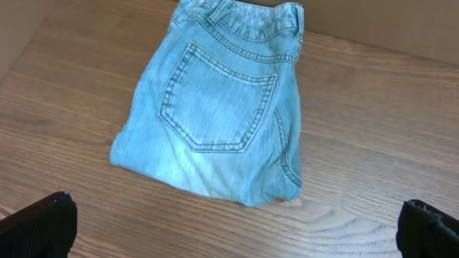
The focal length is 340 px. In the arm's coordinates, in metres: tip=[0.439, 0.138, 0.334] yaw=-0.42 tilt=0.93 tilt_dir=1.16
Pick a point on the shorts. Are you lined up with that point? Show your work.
Shorts: pixel (207, 138)
Spot straight below the gripper: (241, 254)
Offset right in the picture ≈ -0.041 m
Offset up in the picture ≈ 0.124 m
Picture right, in the arm's axes = (cos(yaw), sin(yaw)) = (cos(-0.42), sin(-0.42)) = (0.913, -0.408)
Picture up, in the arm's axes = (-sin(yaw), cos(yaw)) = (0.408, 0.913)
Move = offset right × picture right + offset up × picture up = -0.041 × (0.913, -0.408) + 0.124 × (0.408, 0.913) = (0.013, 0.130) m
Target = tip + move = (0.439, 0.138) + (0.013, 0.130) = (0.452, 0.268) m
Distance to move = √(0.013² + 0.130²) = 0.131 m
Lined up (within 0.02 m)? 0.131 ≥ 0.02, so no
